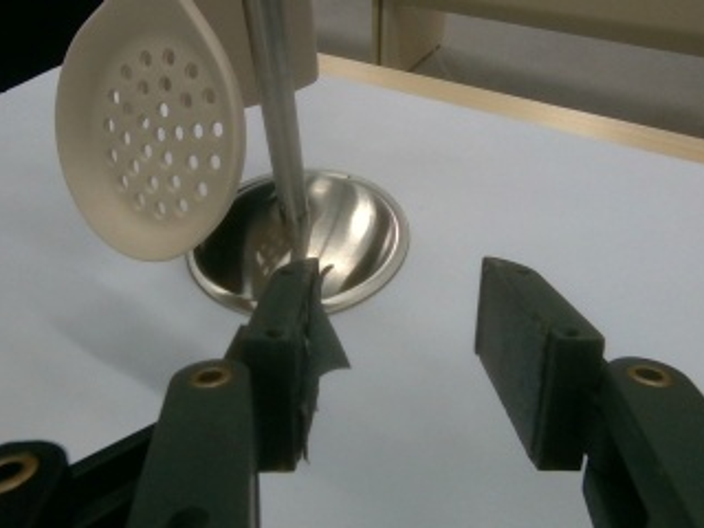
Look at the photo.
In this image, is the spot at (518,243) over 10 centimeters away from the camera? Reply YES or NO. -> YES
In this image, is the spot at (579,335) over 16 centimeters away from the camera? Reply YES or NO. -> NO
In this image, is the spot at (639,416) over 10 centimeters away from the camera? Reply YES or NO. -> NO
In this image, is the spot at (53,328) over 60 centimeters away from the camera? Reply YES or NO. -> NO
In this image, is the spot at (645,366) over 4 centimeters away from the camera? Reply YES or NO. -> YES
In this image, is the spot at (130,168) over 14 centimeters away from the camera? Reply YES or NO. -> YES
